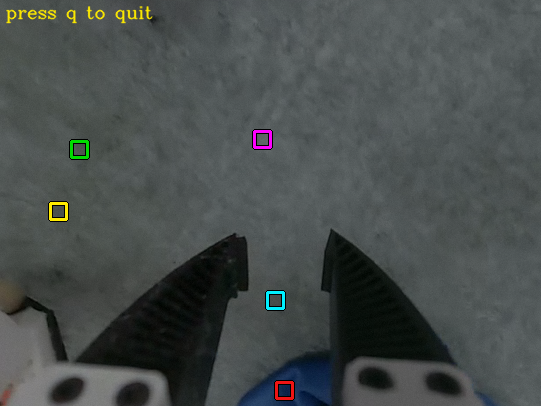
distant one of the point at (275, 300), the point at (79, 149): point at (275, 300)
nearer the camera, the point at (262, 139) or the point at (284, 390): point at (262, 139)
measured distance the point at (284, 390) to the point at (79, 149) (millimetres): 198
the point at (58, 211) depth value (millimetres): 223
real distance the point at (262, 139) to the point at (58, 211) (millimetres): 120
